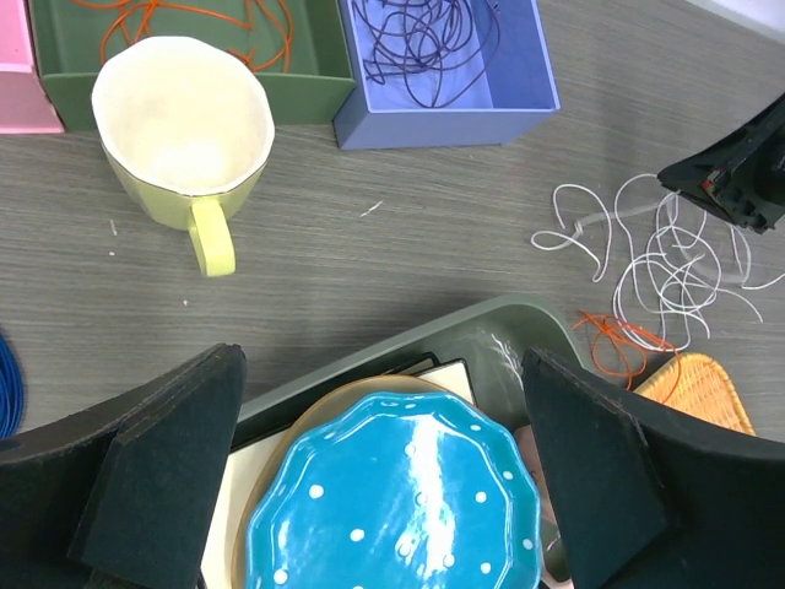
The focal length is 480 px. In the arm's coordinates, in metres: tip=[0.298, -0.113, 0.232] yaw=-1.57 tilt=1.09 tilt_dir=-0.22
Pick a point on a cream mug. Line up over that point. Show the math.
Cream mug: at (180, 111)
Going straight down, the gripper lands at: (269, 370)
Gap right in the picture ~ -0.068 m
Gap up in the picture ~ 0.131 m
Picture right, in the arm's axes = (cos(yaw), sin(yaw)) = (cos(-1.57), sin(-1.57)) = (0.001, -1.000)
Picture up, in the arm's axes = (-sin(yaw), cos(yaw)) = (1.000, 0.001)
Move = gap right * picture right + gap up * picture up = -0.068 * (0.001, -1.000) + 0.131 * (1.000, 0.001) = (0.131, 0.068) m
Target = tip + move = (0.298, -0.113) + (0.131, 0.068) = (0.429, -0.045) m
Length of the move = sqrt(0.131**2 + 0.068**2) = 0.148 m
Lined up before the move (within 0.02 m)? 0.148 >= 0.02, so no
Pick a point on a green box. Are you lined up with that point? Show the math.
Green box: at (307, 95)
Going straight down, the gripper lands at: (269, 370)
Gap right in the picture ~ 0.009 m
Gap up in the picture ~ 0.188 m
Picture right, in the arm's axes = (cos(yaw), sin(yaw)) = (cos(-1.57), sin(-1.57)) = (0.001, -1.000)
Picture up, in the arm's axes = (-sin(yaw), cos(yaw)) = (1.000, 0.001)
Move = gap right * picture right + gap up * picture up = 0.009 * (0.001, -1.000) + 0.188 * (1.000, 0.001) = (0.188, -0.009) m
Target = tip + move = (0.298, -0.113) + (0.188, -0.009) = (0.486, -0.122) m
Length of the move = sqrt(0.188**2 + (-0.009)**2) = 0.188 m
Lined up (within 0.02 m)? 0.188 >= 0.02, so no
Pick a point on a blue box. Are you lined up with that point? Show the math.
Blue box: at (513, 97)
Going straight down, the gripper lands at: (269, 370)
Gap right in the picture ~ 0.194 m
Gap up in the picture ~ 0.238 m
Picture right, in the arm's axes = (cos(yaw), sin(yaw)) = (cos(-1.57), sin(-1.57)) = (0.001, -1.000)
Picture up, in the arm's axes = (-sin(yaw), cos(yaw)) = (1.000, 0.001)
Move = gap right * picture right + gap up * picture up = 0.194 * (0.001, -1.000) + 0.238 * (1.000, 0.001) = (0.238, -0.194) m
Target = tip + move = (0.298, -0.113) + (0.238, -0.194) = (0.536, -0.307) m
Length of the move = sqrt(0.238**2 + (-0.194)**2) = 0.307 m
Lined up (within 0.02 m)? 0.307 >= 0.02, so no
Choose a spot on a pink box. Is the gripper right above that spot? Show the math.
Pink box: at (26, 107)
Going straight down, the gripper lands at: (269, 370)
Gap right in the picture ~ -0.152 m
Gap up in the picture ~ 0.150 m
Picture right, in the arm's axes = (cos(yaw), sin(yaw)) = (cos(-1.57), sin(-1.57)) = (0.001, -1.000)
Picture up, in the arm's axes = (-sin(yaw), cos(yaw)) = (1.000, 0.001)
Move = gap right * picture right + gap up * picture up = -0.152 * (0.001, -1.000) + 0.150 * (1.000, 0.001) = (0.150, 0.152) m
Target = tip + move = (0.298, -0.113) + (0.150, 0.152) = (0.448, 0.039) m
Length of the move = sqrt(0.150**2 + 0.152**2) = 0.214 m
Lined up (within 0.02 m)? 0.214 >= 0.02, so no
